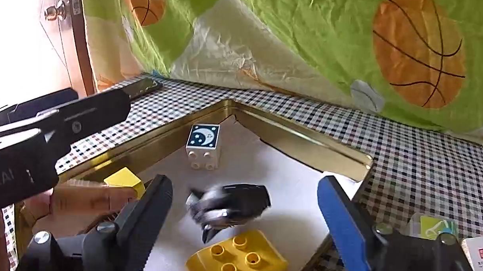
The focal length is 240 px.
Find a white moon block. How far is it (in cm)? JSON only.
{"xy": [203, 145], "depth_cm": 24.6}
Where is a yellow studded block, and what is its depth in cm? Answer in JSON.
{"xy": [237, 268], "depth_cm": 11.9}
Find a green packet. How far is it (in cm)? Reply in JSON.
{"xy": [434, 227], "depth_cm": 14.5}
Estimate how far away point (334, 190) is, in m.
0.099
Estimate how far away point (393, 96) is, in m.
0.309
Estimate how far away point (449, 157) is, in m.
0.253
